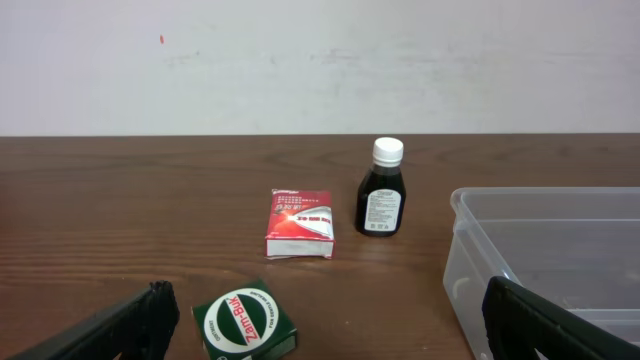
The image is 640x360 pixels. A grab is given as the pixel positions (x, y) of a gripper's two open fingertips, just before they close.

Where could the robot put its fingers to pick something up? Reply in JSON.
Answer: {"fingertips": [[262, 228], [339, 230]]}

